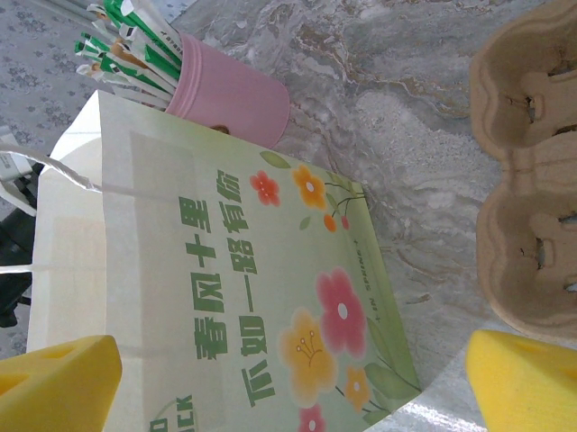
more distant: the carrier seen at 527,180 or point 116,303 = the carrier seen at 527,180
point 300,343 compared to point 335,202, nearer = point 300,343
closer to camera (point 444,317 vs point 269,356) = point 269,356
point 420,293 camera range = 31.8 cm
point 116,303 distance from the carrier seen at 527,180 = 25.4 cm
point 270,296 camera distance = 21.3 cm
